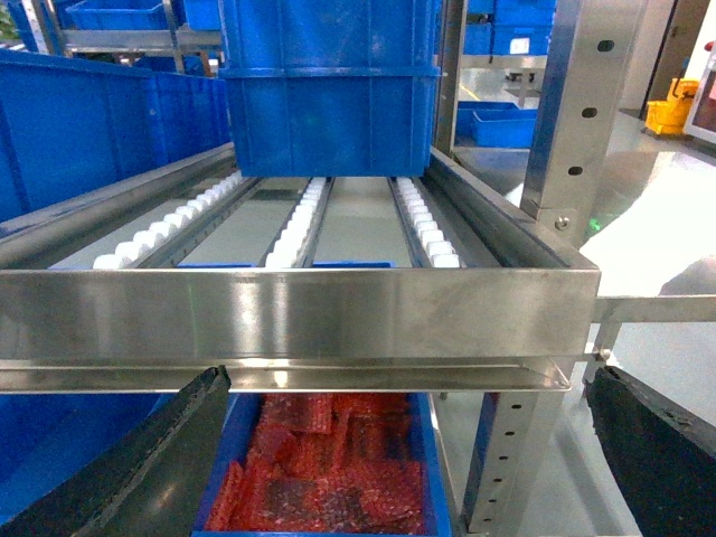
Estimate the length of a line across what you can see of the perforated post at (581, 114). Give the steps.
Actual size ≈ 6.4 cm
Endpoints: (539, 103), (613, 123)
Size in pixels = √((613 - 539)² + (123 - 103)²) = 77 px
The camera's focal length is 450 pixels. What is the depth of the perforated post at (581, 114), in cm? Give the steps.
Depth = focal length × actual size / size in pixels = 450 × 6.4 / 77 = 37.4 cm
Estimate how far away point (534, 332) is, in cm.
30.6
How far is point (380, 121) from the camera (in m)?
0.711
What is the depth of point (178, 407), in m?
0.083
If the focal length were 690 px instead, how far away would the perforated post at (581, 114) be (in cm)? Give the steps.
Depth = focal length × actual size / size in pixels = 690 × 6.4 / 77 = 57.4 cm
